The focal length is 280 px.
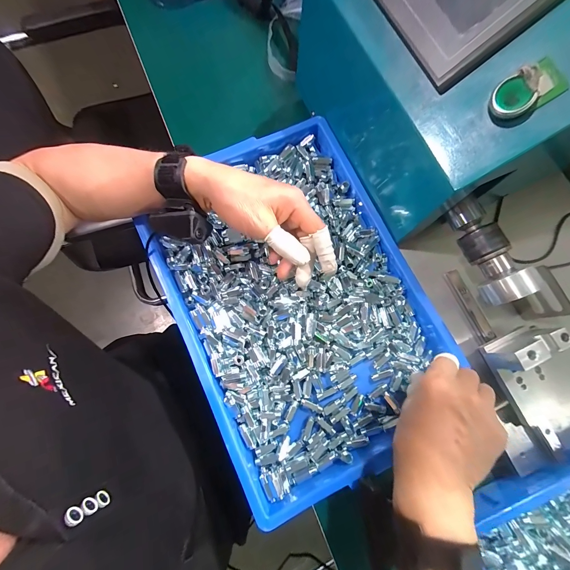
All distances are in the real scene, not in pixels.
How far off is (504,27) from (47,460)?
0.581m

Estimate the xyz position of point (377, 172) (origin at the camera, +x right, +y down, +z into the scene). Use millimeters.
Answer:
(132, -162, 405)

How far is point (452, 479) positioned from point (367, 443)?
10.9 cm

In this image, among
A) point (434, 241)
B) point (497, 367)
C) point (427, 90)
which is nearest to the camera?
point (427, 90)

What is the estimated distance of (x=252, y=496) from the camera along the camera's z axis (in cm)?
29.4

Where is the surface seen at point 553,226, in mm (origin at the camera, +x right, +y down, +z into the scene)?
(371, -81, 389)

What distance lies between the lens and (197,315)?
1.145 feet

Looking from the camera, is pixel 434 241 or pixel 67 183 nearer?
pixel 67 183

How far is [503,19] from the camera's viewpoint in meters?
0.217

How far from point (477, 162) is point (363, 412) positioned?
0.961 ft

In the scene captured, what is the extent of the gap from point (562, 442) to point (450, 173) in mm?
354

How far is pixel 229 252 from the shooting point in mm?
376

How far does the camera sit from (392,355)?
0.364 m

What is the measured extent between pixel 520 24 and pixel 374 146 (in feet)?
0.660

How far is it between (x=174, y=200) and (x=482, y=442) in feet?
1.209

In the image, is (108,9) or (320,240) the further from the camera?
(108,9)

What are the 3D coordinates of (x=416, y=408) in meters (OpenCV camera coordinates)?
(0.125, 0.118, 0.268)

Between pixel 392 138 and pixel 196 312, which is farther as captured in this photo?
pixel 392 138

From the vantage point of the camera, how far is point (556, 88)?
20.7cm

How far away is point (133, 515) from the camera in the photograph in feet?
1.013

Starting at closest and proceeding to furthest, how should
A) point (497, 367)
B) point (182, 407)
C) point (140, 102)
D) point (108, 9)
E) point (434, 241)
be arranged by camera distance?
point (497, 367), point (434, 241), point (182, 407), point (108, 9), point (140, 102)

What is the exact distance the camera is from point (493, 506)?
0.296m

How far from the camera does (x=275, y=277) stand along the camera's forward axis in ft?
1.190
